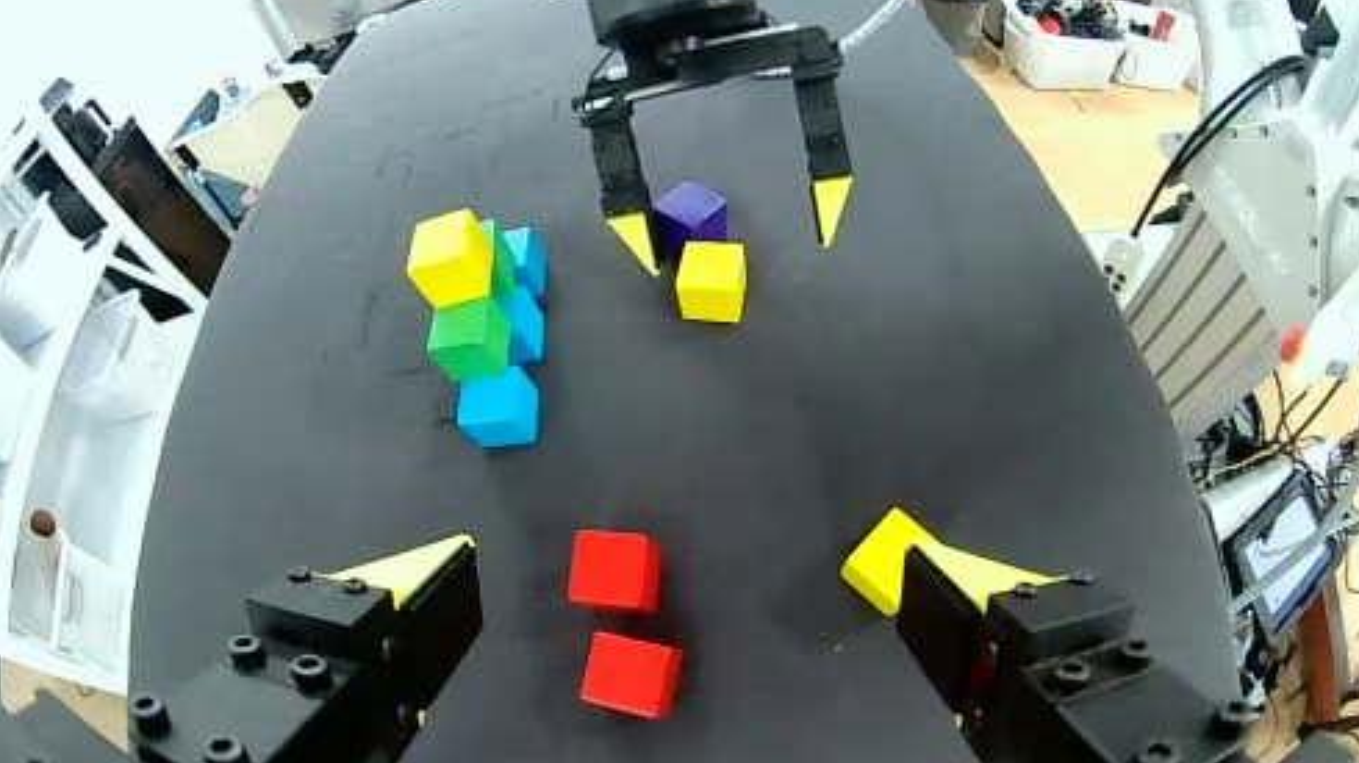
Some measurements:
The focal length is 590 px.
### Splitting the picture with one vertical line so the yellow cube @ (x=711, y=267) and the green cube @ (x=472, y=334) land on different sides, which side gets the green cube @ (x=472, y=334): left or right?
Left.

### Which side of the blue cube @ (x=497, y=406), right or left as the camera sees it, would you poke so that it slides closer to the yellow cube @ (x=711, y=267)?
Left.

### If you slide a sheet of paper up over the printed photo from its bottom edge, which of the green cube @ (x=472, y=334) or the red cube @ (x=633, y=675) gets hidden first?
The red cube.

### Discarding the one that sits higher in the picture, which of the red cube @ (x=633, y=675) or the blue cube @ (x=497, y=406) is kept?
The red cube.

